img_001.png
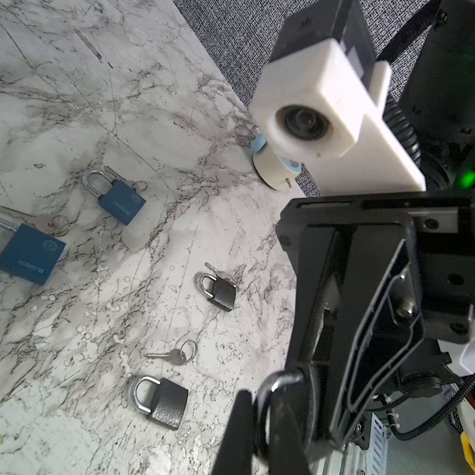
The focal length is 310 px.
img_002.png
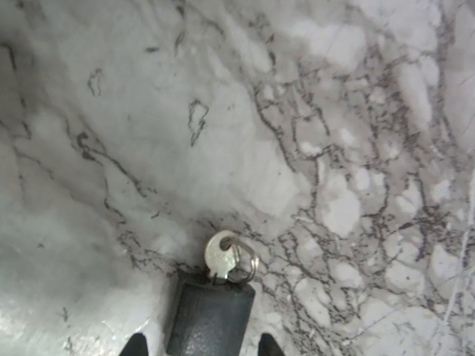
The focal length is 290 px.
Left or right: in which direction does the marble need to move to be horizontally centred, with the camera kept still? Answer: Left
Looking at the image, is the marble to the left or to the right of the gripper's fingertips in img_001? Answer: Left
